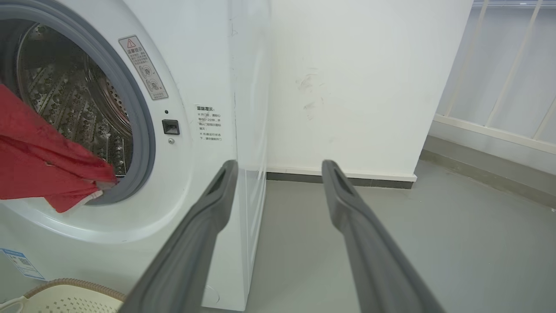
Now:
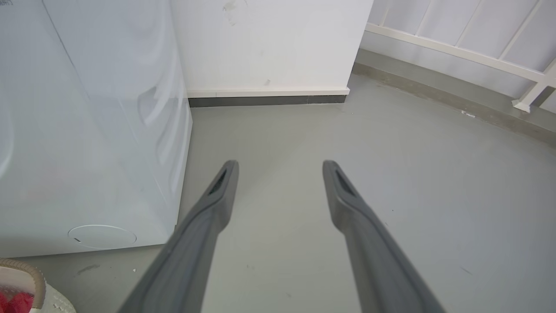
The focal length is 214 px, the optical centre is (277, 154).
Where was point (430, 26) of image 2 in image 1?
[501, 118]
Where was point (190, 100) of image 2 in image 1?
[266, 174]
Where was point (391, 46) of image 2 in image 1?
[458, 134]
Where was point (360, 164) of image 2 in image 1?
[432, 260]
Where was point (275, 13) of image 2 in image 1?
[347, 111]
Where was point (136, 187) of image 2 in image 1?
[238, 254]
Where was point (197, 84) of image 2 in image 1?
[273, 161]
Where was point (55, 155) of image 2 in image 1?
hidden
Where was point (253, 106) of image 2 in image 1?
[318, 183]
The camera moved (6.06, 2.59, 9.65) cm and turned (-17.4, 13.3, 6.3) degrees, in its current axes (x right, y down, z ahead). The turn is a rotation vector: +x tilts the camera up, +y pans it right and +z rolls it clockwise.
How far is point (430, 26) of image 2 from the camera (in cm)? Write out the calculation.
In image 1: (501, 118)
Lens distortion: too large to triangulate
Depth ≈ 117.9 cm
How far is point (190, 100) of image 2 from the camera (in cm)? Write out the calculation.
In image 1: (266, 174)
Lens distortion: small
Without the rotation = (266, 174) rotated by (17.4, -13.3, -6.3) degrees = (212, 112)
Shift in x = 212 − 190 = 22 px
Pixels from centre = 212 − 277 = -65 px
Depth = (focal length × move right − pixels from centre × move ahead) / shift = (214 × 6.06 − (-65) × 9.65) / 22 = (1296.84 − (-627.25)) / 22 = 1924.09 / 22 = 87.5 cm
